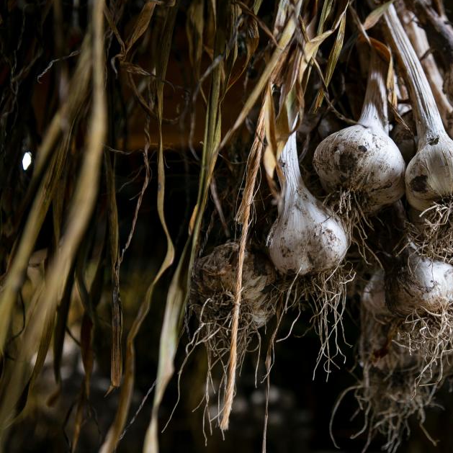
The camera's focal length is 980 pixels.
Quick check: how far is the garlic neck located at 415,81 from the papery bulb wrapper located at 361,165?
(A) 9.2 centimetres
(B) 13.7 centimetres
A
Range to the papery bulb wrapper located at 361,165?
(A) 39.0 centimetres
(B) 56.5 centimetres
B
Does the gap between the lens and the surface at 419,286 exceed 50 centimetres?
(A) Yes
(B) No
A
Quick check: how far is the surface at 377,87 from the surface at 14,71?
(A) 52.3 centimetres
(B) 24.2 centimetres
B
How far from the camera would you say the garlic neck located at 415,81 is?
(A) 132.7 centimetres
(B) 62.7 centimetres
B
